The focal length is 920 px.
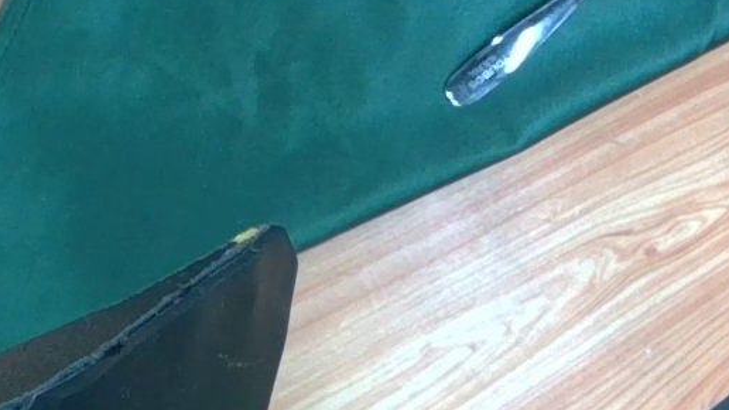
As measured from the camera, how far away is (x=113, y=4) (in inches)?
12.74

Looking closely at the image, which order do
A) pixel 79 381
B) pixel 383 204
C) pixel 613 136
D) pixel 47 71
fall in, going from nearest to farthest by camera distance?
1. pixel 79 381
2. pixel 47 71
3. pixel 383 204
4. pixel 613 136

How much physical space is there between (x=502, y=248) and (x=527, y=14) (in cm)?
9.4

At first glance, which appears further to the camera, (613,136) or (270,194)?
(613,136)

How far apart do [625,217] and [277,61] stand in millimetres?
154

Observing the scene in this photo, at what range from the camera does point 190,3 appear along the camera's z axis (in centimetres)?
33.0

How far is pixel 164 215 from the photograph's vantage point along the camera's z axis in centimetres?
32.7

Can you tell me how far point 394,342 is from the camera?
348mm

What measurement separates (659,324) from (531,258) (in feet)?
0.22

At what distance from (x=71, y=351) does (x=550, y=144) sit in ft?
0.94

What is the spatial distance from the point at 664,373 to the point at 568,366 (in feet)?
0.15

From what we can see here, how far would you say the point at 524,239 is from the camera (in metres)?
0.36

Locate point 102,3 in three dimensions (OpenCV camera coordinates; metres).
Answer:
(-0.085, -0.067, 0.323)

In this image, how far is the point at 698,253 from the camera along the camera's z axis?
381mm

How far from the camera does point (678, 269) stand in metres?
0.38

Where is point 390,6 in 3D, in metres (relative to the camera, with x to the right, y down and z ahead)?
(0.011, -0.075, 0.347)

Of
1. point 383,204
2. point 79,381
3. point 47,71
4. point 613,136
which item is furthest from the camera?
point 613,136

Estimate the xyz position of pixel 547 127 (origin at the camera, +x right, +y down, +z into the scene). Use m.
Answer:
(0.074, -0.031, 0.362)

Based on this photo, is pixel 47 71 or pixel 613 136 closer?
pixel 47 71

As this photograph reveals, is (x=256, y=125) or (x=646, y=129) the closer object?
(x=256, y=125)

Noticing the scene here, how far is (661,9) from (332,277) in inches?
7.04

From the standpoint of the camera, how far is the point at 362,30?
34.4 cm

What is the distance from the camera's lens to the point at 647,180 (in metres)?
0.38
